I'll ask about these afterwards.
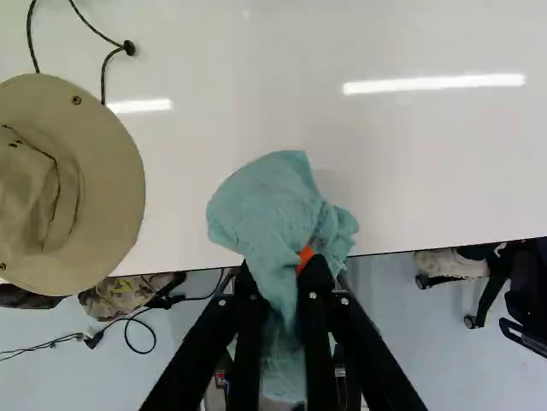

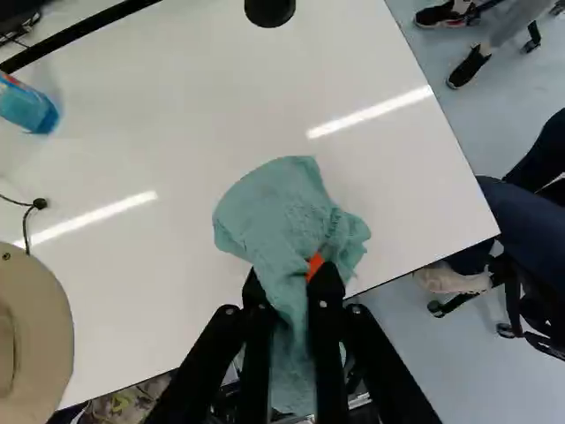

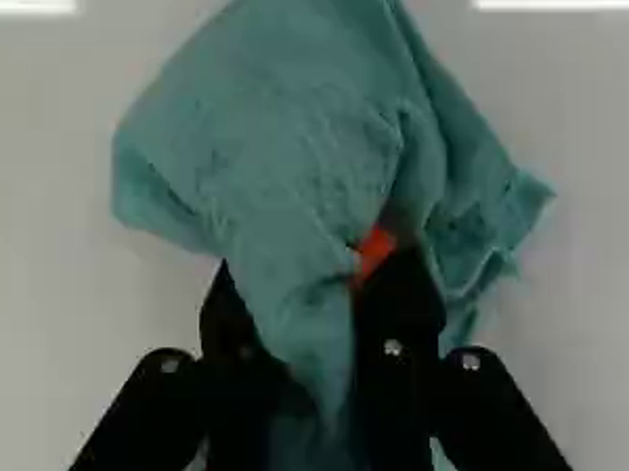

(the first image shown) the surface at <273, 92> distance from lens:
11.1 inches
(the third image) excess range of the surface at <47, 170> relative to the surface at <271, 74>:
3.6 inches
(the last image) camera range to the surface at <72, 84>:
8.5 inches
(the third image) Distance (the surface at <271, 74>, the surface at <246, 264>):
1.9 inches
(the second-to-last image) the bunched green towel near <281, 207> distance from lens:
4.8 inches
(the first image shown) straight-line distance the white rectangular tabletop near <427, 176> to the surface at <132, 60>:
17.7 inches
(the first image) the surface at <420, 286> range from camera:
43.0 inches
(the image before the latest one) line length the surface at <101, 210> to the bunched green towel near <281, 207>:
14.5 inches
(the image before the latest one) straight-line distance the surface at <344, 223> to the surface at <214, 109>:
12.7 inches
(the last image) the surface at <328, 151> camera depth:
4.7 inches
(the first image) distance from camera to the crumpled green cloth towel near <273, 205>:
4.6 inches
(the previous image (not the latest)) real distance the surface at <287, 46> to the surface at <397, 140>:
9.6 inches
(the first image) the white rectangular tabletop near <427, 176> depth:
11.4 inches
